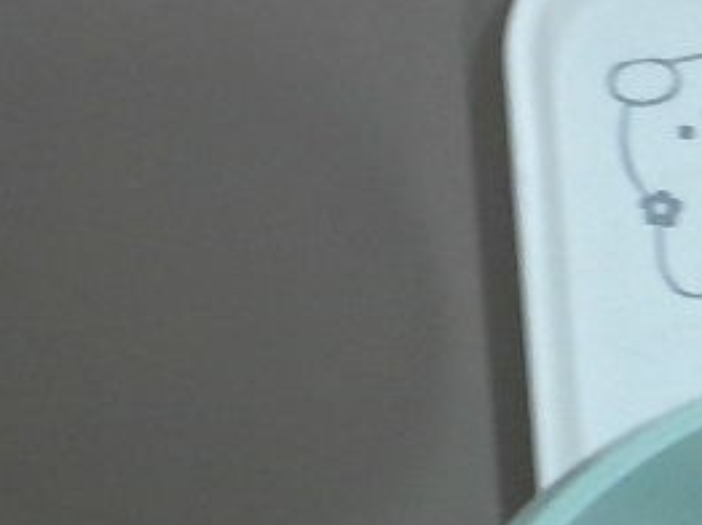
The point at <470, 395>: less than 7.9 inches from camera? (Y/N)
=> N
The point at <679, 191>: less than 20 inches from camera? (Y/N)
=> Y
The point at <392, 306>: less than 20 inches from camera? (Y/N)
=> Y
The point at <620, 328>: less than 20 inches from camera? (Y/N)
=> Y
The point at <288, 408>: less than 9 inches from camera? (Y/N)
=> N
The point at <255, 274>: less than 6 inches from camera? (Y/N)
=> N
